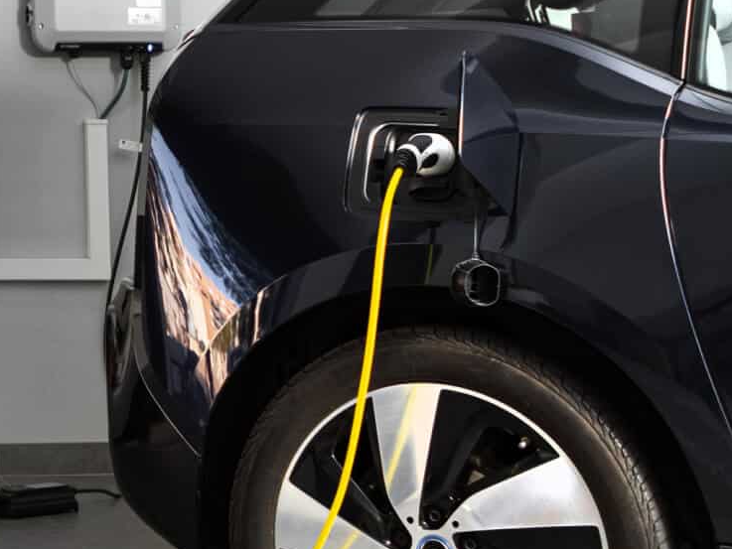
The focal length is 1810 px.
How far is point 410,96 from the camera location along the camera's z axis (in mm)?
2752

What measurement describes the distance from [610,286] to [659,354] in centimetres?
11

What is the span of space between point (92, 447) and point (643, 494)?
338 centimetres

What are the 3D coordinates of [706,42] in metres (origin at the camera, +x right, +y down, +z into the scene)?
(0.47, -0.33, 2.64)

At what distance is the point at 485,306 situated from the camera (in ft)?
8.75

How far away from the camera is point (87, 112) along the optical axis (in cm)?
574

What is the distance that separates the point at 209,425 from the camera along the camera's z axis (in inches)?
114

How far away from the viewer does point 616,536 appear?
2.61m

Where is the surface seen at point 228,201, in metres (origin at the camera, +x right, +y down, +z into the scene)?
(-0.22, -0.12, 2.87)

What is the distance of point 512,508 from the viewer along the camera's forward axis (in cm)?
264

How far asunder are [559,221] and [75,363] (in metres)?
3.34

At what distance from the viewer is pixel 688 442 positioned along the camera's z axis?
8.44 ft

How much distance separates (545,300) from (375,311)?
0.80 feet

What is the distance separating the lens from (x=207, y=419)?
289 cm

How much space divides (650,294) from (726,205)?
16cm

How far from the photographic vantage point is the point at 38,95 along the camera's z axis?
568 cm

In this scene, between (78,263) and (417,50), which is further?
(78,263)

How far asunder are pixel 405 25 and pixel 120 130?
3078 millimetres

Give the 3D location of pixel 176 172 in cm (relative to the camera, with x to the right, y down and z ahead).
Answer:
(-31, -17, 294)

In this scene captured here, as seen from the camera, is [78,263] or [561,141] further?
[78,263]

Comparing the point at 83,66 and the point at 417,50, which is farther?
the point at 83,66
